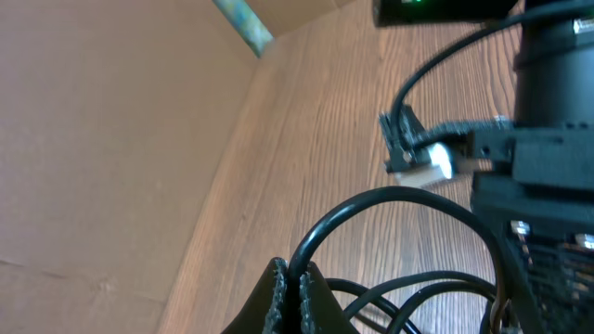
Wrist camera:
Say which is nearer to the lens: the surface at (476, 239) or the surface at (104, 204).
The surface at (476, 239)

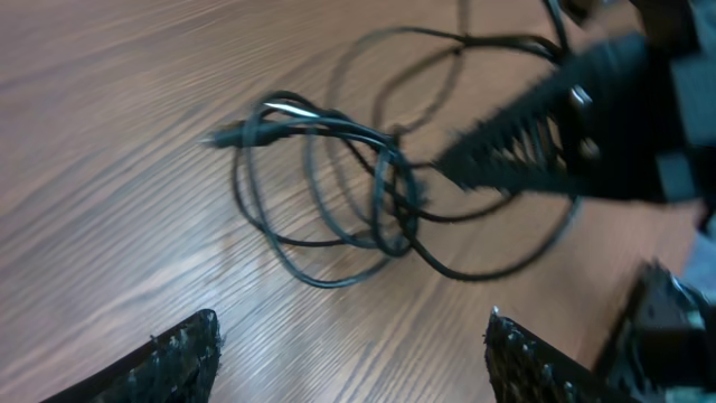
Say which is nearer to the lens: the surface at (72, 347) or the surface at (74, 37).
The surface at (72, 347)

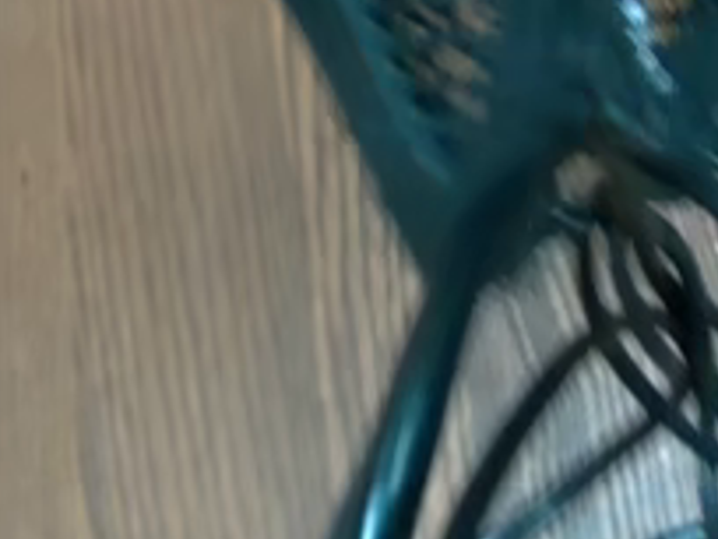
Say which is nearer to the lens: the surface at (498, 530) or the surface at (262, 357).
The surface at (498, 530)

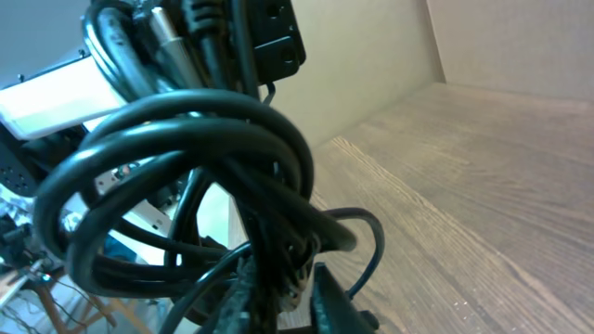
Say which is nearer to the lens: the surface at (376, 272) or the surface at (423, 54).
The surface at (376, 272)

